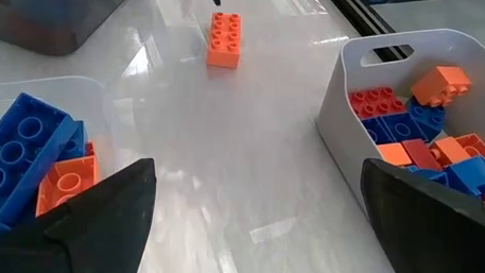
In a list sorted by increasing x-coordinate, would an object exactly at the image centre come after or before the red block at (x=417, y=150)?
=> before
If the orange block at (x=443, y=85) were pushed a little toward the right edge of the frame, would it get farther from the centre?
=> yes
